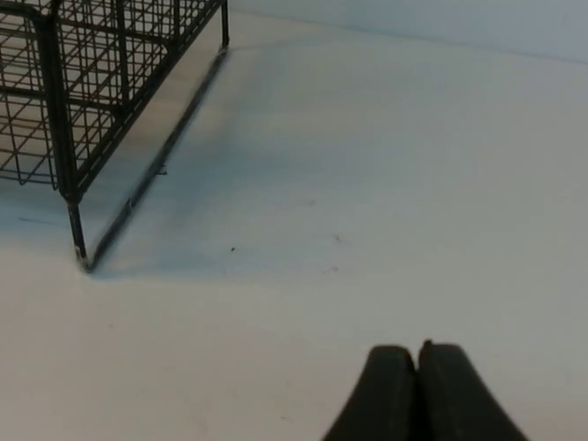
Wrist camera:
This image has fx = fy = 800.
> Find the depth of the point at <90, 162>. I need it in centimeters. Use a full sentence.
From the viewpoint of this photo, the point at <90, 162> is 37.1 cm away.
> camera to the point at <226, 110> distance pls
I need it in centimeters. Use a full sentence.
The distance between the camera and the point at <226, 110> comes out to 47.0 cm.
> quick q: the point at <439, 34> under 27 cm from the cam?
No
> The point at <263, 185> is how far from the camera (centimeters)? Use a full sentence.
The point at <263, 185> is at a depth of 41.6 cm.
